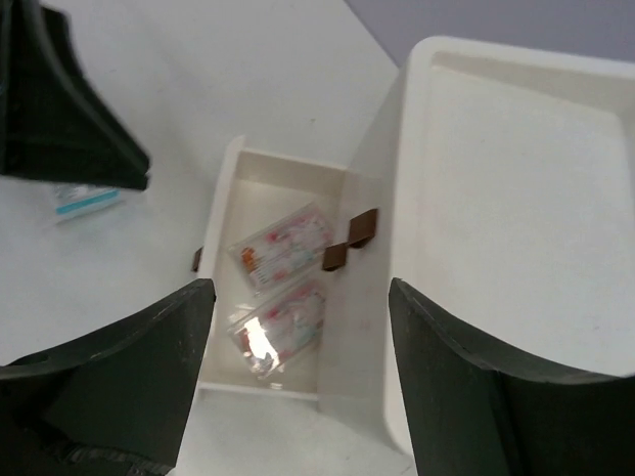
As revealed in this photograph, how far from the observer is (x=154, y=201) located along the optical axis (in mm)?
463

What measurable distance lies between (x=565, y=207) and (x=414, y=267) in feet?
0.417

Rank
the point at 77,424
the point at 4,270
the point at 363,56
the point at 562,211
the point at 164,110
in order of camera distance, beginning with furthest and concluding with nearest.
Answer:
the point at 363,56 > the point at 164,110 > the point at 4,270 > the point at 562,211 > the point at 77,424

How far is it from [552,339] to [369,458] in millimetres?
265

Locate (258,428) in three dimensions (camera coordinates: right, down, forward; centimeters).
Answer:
(-6.1, 19.7, 41.0)

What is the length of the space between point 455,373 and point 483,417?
0.53 inches

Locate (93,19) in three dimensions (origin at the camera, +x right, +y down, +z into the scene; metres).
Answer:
(-0.293, -0.286, 0.523)

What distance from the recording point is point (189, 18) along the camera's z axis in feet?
1.810

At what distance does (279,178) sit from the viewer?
1.583 ft

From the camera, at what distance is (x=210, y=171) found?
48.8 cm

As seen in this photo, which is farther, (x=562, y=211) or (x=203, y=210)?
(x=203, y=210)

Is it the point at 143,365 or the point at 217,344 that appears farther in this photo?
the point at 217,344

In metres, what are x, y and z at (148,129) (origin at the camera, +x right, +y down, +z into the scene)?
(-0.207, -0.133, 0.489)

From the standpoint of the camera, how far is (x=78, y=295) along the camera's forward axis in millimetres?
416

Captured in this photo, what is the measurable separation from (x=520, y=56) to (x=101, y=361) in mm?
312

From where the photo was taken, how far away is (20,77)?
0.217 metres

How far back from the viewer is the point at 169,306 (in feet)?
0.363

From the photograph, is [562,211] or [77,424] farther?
[562,211]

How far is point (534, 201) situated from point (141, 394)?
267 mm

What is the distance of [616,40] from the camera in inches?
27.23

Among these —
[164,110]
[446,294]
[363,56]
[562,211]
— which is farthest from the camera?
[363,56]

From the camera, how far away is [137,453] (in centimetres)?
8.8

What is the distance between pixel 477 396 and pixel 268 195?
44.0cm
